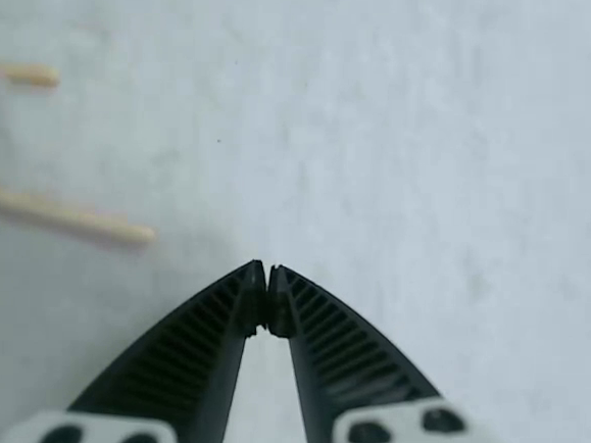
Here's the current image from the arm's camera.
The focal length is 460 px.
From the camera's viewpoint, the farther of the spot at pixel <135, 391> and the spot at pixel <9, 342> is the spot at pixel <9, 342>.
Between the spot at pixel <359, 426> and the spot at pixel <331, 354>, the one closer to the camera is the spot at pixel <359, 426>.
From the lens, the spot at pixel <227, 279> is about thirteen centimetres away.
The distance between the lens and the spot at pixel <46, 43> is seventeen centimetres.
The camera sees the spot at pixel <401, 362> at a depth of ten centimetres.
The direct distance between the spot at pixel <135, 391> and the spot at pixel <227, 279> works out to four centimetres.
